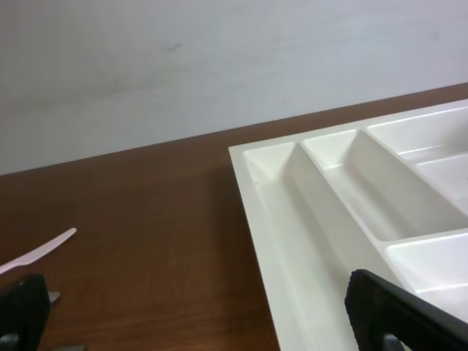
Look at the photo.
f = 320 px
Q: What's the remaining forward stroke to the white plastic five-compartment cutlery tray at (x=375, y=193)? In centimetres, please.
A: I'd say 24.9 cm.
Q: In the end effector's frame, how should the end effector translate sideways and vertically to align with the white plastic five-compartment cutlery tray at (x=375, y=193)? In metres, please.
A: Move 0.204 m to the right and 0.107 m down.
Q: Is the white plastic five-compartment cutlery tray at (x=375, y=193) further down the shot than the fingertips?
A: No.
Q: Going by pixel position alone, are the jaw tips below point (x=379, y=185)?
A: Yes.
